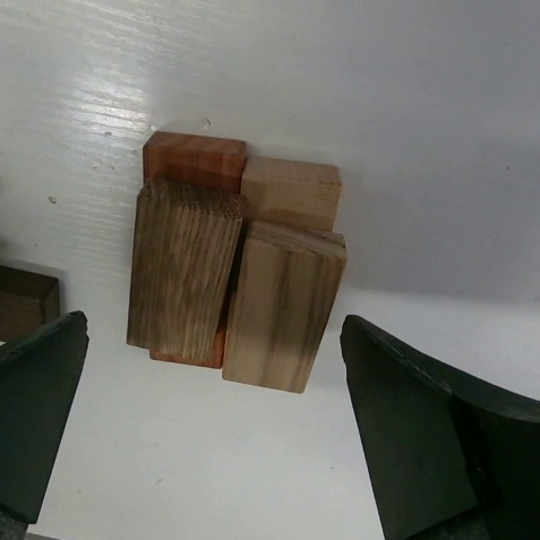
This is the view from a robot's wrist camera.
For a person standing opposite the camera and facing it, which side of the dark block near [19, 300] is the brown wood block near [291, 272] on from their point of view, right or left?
left
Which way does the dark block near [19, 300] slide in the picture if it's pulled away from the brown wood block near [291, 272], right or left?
left
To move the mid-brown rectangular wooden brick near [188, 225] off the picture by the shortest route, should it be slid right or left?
left
